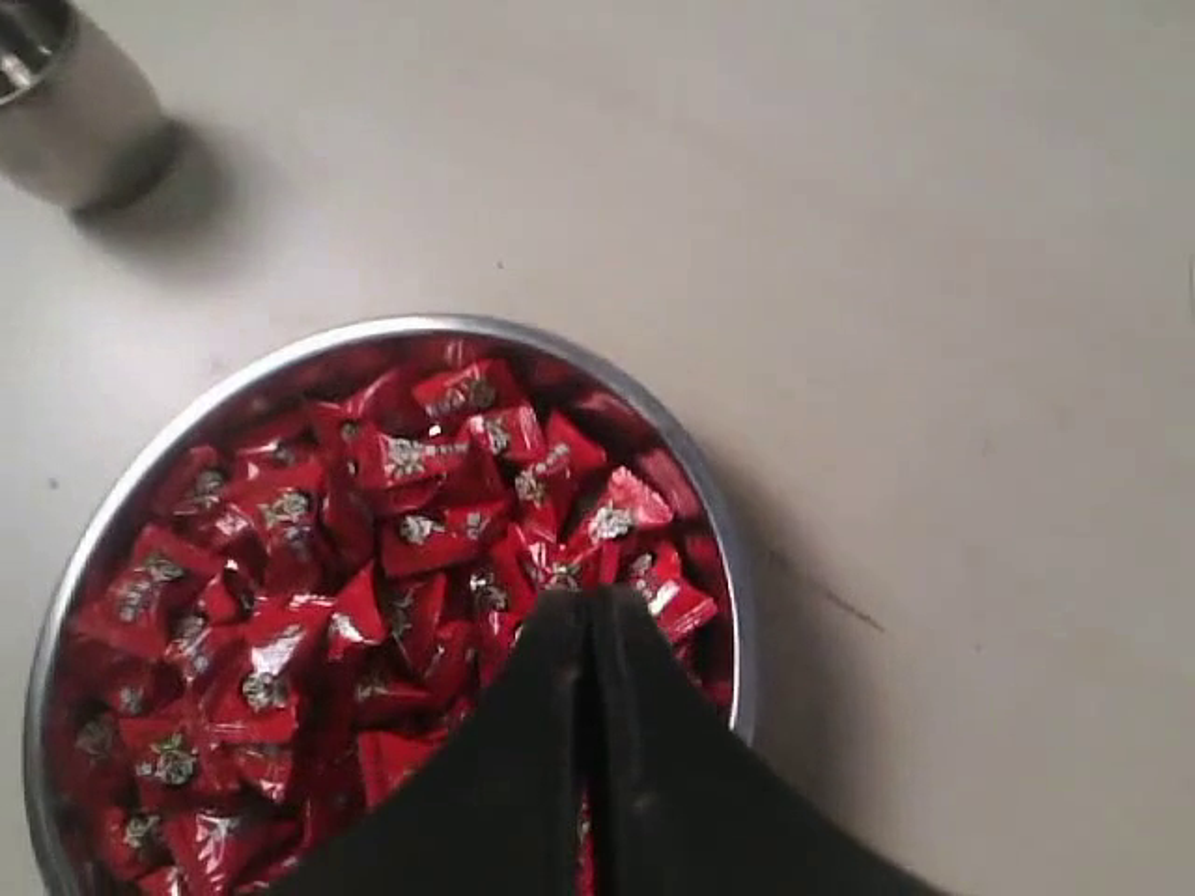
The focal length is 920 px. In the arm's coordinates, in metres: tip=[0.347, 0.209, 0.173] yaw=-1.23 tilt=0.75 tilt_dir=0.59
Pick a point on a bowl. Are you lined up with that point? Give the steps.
Bowl: at (114, 504)
Where the gripper would land if it went straight down: (707, 719)
Offset right in the picture ≈ -0.196 m
Offset up in the picture ≈ 0.066 m
Picture right, in the arm's axes = (cos(yaw), sin(yaw)) = (cos(-1.23), sin(-1.23)) = (0.334, -0.942)
Picture up, in the arm's axes = (-sin(yaw), cos(yaw)) = (0.942, 0.334)
Move = offset right × picture right + offset up × picture up = -0.196 × (0.334, -0.942) + 0.066 × (0.942, 0.334) = (-0.003, 0.207) m
Goal = tip + move = (0.347, 0.209) + (-0.003, 0.207) = (0.344, 0.416) m
Length of the move = √((-0.003)² + 0.207²) = 0.207 m
Lined up (within 0.02 m)? 0.207 ≥ 0.02, so no
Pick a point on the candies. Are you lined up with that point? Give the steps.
Candies: at (355, 598)
Where the gripper would land if it went straight down: (707, 719)
Offset right in the picture ≈ -0.101 m
Offset up in the picture ≈ 0.032 m
Picture right, in the arm's axes = (cos(yaw), sin(yaw)) = (cos(-1.23), sin(-1.23)) = (0.334, -0.942)
Picture up, in the arm's axes = (-sin(yaw), cos(yaw)) = (0.942, 0.334)
Move = offset right × picture right + offset up × picture up = -0.101 × (0.334, -0.942) + 0.032 × (0.942, 0.334) = (-0.004, 0.106) m
Goal = tip + move = (0.347, 0.209) + (-0.004, 0.106) = (0.343, 0.315) m
Length of the move = √((-0.004)² + 0.106²) = 0.106 m
Lined up (within 0.02 m)? 0.106 ≥ 0.02, so no
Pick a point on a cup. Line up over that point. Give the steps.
Cup: at (66, 105)
Where the gripper would land if it went straight down: (707, 719)
Offset right in the picture ≈ -0.241 m
Offset up in the picture ≈ 0.227 m
Picture right, in the arm's axes = (cos(yaw), sin(yaw)) = (cos(-1.23), sin(-1.23)) = (0.334, -0.942)
Picture up, in the arm's axes = (-sin(yaw), cos(yaw)) = (0.942, 0.334)
Move = offset right × picture right + offset up × picture up = -0.241 × (0.334, -0.942) + 0.227 × (0.942, 0.334) = (0.133, 0.303) m
Goal = tip + move = (0.347, 0.209) + (0.133, 0.303) = (0.480, 0.512) m
Length of the move = √(0.133² + 0.303²) = 0.331 m
Lined up before the move (within 0.02 m)? 0.331 ≥ 0.02, so no
